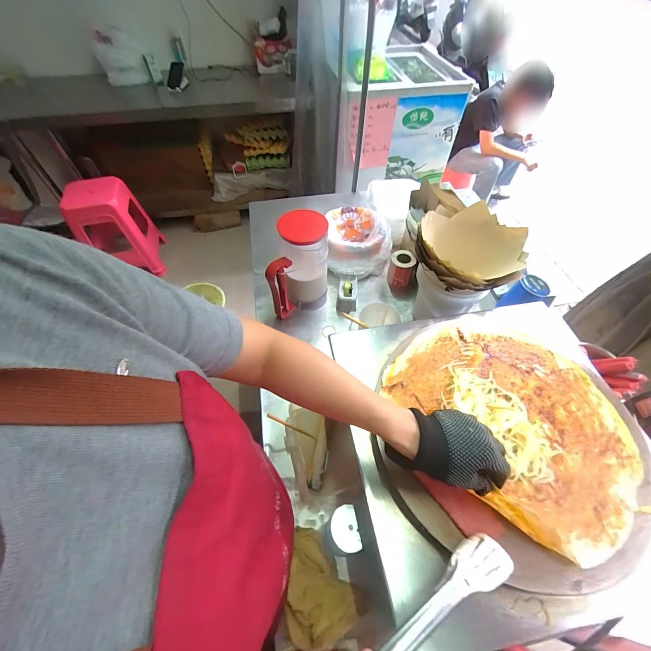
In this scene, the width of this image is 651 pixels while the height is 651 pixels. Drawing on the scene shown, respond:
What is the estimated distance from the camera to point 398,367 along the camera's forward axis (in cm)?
52.3

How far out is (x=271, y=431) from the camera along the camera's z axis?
66.3 cm

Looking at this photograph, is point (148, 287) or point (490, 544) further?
point (490, 544)

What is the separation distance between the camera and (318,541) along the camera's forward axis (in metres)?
0.547

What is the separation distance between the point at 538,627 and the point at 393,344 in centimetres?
40.7

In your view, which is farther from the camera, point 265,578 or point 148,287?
point 265,578

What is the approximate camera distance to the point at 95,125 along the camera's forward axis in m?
1.690

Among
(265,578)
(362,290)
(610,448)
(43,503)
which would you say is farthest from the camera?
(362,290)

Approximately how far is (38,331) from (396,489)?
0.427 m

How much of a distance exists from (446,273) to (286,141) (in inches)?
76.45

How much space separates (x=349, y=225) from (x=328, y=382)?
762 millimetres

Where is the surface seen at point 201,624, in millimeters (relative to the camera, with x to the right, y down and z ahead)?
(-80, 194, 197)

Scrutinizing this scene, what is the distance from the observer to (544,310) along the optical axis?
0.647m

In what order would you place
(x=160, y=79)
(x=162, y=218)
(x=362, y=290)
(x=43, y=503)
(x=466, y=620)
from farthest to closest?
(x=162, y=218), (x=160, y=79), (x=362, y=290), (x=466, y=620), (x=43, y=503)

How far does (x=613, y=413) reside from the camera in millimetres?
476

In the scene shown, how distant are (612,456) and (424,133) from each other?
1631 millimetres

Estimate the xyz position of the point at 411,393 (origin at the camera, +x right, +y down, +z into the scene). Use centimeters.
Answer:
(13.8, 10.9, 49.0)

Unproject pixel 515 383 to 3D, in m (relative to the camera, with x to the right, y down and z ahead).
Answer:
(0.314, 0.096, 0.504)

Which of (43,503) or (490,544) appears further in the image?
(490,544)

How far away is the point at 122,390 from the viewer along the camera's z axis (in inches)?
8.00

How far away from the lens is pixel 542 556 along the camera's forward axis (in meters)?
0.372

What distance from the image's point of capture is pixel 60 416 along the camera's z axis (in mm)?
173

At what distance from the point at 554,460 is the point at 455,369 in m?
0.178
